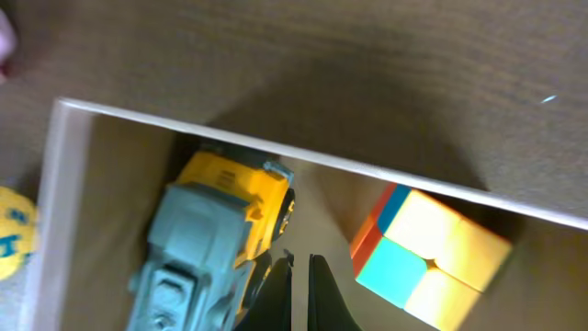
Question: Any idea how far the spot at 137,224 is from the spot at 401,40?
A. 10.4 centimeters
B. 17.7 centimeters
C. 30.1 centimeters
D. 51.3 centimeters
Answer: B

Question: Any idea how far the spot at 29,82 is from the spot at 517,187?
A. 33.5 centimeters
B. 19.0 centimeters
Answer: A

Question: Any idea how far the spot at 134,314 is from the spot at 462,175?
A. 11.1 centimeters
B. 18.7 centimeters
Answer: B

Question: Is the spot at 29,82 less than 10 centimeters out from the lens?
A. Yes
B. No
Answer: B

